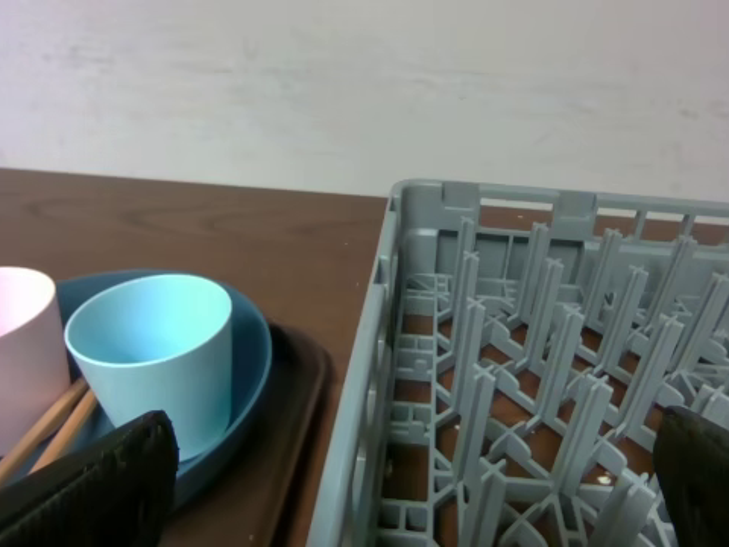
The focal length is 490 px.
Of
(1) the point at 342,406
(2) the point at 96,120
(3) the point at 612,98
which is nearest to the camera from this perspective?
(1) the point at 342,406

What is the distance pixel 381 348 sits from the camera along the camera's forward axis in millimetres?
254

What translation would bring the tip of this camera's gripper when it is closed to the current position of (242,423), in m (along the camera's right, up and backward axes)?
(-0.067, -0.039, -0.154)

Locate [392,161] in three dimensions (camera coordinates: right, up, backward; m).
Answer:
(0.035, 0.135, -0.595)

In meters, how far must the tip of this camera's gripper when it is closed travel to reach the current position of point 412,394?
0.232

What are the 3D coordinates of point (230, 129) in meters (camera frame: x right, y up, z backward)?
(-0.160, 0.172, -0.604)

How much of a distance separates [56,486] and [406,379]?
0.901 feet

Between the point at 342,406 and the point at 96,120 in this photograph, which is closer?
the point at 342,406

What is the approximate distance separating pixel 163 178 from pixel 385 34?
0.335 metres

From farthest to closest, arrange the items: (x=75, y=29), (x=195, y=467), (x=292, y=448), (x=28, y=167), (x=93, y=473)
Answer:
(x=28, y=167), (x=75, y=29), (x=292, y=448), (x=195, y=467), (x=93, y=473)

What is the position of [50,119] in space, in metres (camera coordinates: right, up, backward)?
(-0.382, 0.189, -0.631)

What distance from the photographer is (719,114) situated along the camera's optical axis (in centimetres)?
51.3

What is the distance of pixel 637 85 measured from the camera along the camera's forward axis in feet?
1.676

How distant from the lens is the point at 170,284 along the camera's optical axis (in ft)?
0.932

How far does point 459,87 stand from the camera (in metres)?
0.540

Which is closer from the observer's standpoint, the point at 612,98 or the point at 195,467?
the point at 195,467

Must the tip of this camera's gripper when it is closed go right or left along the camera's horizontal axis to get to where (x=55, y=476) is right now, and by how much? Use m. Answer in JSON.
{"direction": "left", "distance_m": 0.050}

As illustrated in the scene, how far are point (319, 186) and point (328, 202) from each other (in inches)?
1.45

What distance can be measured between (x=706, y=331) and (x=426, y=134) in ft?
1.190

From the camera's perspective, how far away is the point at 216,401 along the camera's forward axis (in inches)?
10.50

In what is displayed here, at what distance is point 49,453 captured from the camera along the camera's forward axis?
25.6 cm

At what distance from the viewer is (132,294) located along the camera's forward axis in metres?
0.281

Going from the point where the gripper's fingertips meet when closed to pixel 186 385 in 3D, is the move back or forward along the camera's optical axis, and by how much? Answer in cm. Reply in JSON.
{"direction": "forward", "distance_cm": 14.7}

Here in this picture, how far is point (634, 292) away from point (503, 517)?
17.9cm

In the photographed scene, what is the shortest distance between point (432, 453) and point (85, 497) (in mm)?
226

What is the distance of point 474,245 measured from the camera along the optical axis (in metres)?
0.406

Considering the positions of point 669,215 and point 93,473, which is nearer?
point 93,473
